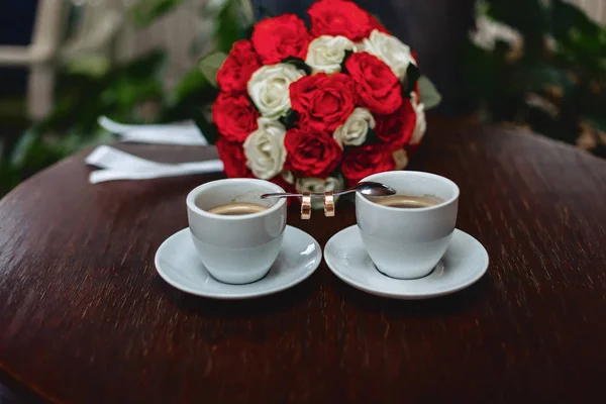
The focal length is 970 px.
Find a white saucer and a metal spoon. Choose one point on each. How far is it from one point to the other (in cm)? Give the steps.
White saucer: at (423, 288), depth ≈ 81.1 cm
Metal spoon: at (359, 188), depth ≈ 84.6 cm
Gap in the image plane ≈ 9.9 cm
Depth gap = 84.6 − 81.1 = 3.5 cm
Straight-line distance = √(gap in the image plane² + depth gap²) = √(9.9² + 3.5²) = 10.5 cm
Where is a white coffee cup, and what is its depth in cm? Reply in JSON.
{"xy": [408, 225], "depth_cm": 79.8}
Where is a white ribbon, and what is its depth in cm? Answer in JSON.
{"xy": [140, 167], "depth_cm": 115.3}
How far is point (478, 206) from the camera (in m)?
1.03
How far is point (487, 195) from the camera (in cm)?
106.2
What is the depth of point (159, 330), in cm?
78.1
